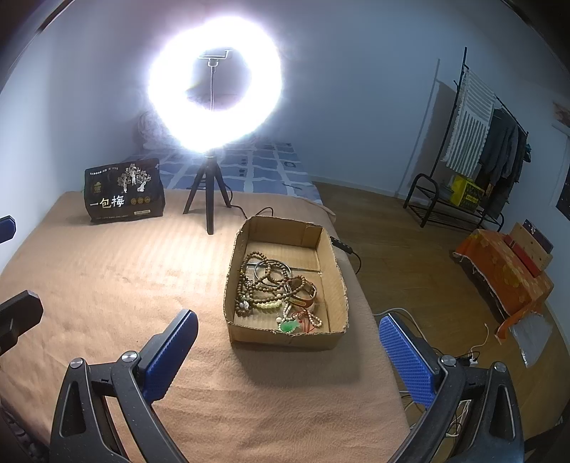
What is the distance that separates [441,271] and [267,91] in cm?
136.3

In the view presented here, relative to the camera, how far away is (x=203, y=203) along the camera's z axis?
0.60 m

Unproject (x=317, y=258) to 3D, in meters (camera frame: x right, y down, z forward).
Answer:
(0.068, 0.024, 0.472)

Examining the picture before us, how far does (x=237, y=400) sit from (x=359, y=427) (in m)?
0.17

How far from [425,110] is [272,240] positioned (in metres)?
2.05

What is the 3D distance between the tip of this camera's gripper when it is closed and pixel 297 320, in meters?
0.23

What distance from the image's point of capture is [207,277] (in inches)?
15.24

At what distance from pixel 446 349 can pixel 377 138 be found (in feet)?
5.58

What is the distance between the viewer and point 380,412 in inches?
9.15

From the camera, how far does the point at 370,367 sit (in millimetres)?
295

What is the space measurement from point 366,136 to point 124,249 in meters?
1.89

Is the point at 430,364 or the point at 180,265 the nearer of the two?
the point at 430,364

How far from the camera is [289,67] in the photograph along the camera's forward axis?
125.9cm

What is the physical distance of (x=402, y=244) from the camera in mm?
1291

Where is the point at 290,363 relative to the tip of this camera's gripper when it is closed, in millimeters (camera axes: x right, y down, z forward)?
(5, 132, 159)

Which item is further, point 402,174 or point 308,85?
point 402,174

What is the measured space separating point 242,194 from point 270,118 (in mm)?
1189

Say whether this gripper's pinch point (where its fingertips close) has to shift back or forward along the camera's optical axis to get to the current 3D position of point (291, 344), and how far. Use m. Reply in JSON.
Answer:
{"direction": "forward", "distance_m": 0.163}

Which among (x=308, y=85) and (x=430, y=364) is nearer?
(x=430, y=364)

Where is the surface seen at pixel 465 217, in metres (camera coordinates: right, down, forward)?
(2.184, -0.368, 2.001)

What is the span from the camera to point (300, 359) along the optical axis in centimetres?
29.5

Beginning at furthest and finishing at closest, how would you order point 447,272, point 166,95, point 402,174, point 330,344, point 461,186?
point 402,174 → point 461,186 → point 447,272 → point 166,95 → point 330,344

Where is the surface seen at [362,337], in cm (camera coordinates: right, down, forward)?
(13.1, 15.6, 34.2)

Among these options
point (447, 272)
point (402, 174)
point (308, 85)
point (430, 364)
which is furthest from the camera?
point (402, 174)

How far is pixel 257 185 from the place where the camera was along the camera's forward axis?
2.570 ft

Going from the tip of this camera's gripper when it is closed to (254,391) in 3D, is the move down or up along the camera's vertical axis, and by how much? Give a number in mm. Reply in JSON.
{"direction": "down", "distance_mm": 155}

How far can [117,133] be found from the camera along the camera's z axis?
76.9 cm
